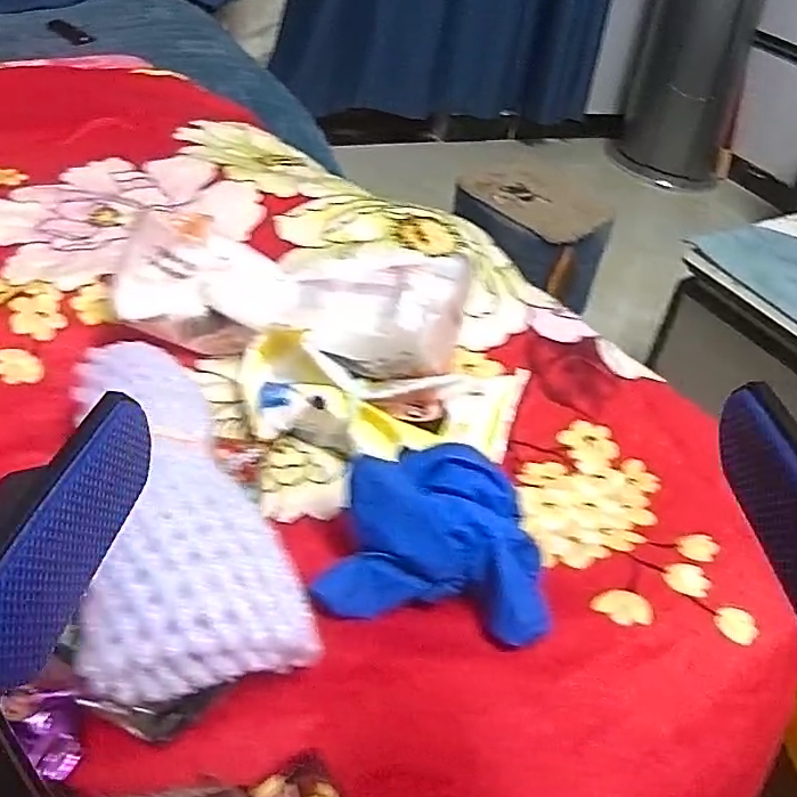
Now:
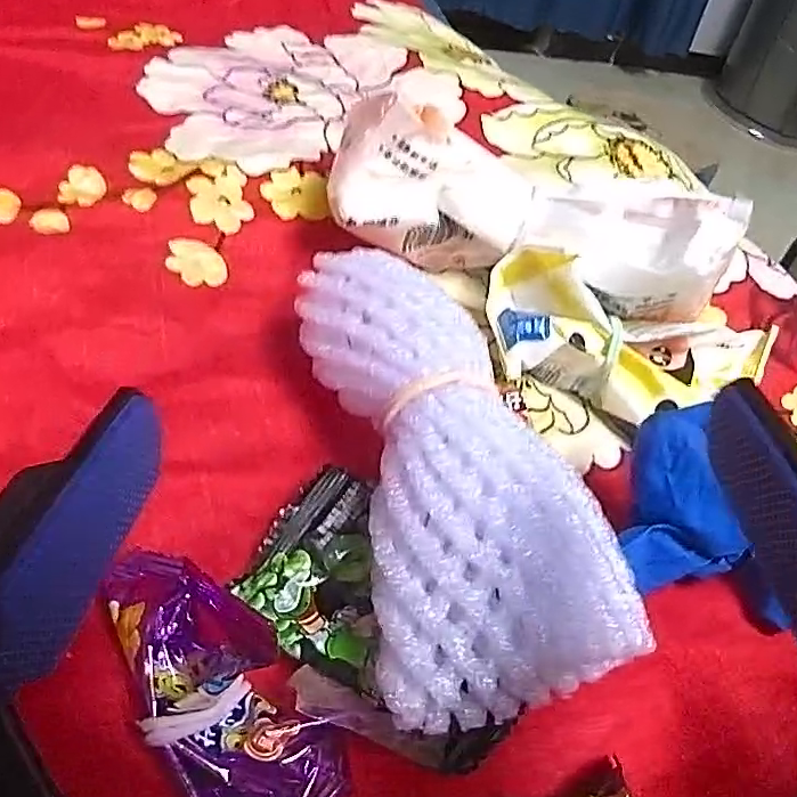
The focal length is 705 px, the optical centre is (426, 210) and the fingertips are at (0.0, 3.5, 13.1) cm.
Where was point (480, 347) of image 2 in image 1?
[188, 409]
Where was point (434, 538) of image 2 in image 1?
[128, 562]
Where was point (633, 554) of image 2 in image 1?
[341, 578]
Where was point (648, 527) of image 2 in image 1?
[360, 556]
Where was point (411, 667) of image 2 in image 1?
[108, 659]
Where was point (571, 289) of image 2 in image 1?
[313, 358]
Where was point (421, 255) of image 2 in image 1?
[201, 344]
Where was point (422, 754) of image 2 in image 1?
[139, 729]
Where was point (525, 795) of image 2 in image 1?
[233, 774]
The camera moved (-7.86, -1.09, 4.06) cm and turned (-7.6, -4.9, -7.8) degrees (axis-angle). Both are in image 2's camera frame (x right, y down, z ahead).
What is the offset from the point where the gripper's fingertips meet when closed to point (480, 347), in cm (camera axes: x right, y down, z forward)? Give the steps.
Match in image 1: (188, 409)
Lens distortion: too large to triangulate
Depth ≈ 18.5 cm
Right of the camera = (x - centre x) · depth / focal length = (480 - 426) · 18.5 / 705 = 1.4 cm
Down from the camera = (y - centre y) · depth / focal length = (347 - 210) · 18.5 / 705 = 3.6 cm
Offset = (right, down, depth) - fingertips = (1.4, 3.6, 18.5) - (0.0, 3.5, 13.1) = (1.4, 0.1, 5.4) cm
Between the fingers? no
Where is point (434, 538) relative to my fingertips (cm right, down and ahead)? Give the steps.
Match in image 1: (128, 562)
Lens distortion: too large to triangulate
Depth ≈ 13.4 cm
Right of the camera ≈ 0.2 cm
Down from the camera ≈ 6.8 cm
Offset = (right, down, depth) - fingertips = (0.2, 6.8, 13.4) - (0.0, 3.5, 13.1) = (0.2, 3.3, 0.3) cm
Between the fingers? no
